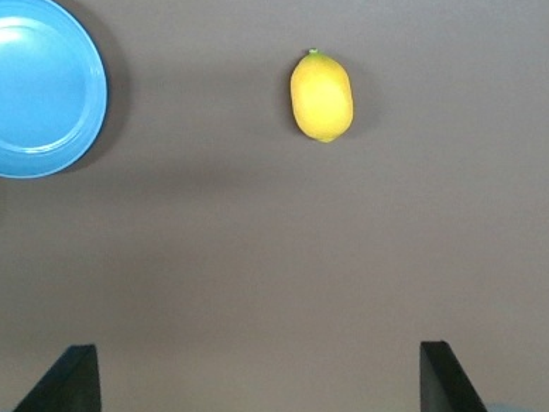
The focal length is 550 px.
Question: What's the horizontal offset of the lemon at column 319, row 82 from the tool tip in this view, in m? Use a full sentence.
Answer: The lateral offset of the lemon at column 319, row 82 from the gripper fingertips is 0.036 m to the right.

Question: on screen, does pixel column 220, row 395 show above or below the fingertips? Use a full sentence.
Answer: In the 2D image, pixel column 220, row 395 is below the fingertips.

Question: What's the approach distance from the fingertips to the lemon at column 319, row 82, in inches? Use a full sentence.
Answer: Along the tool axis, the lemon at column 319, row 82 sits beyond the tool tip by 14.7 in.

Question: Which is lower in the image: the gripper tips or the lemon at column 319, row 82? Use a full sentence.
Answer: In the image, the gripper tips appear lower than the lemon at column 319, row 82.

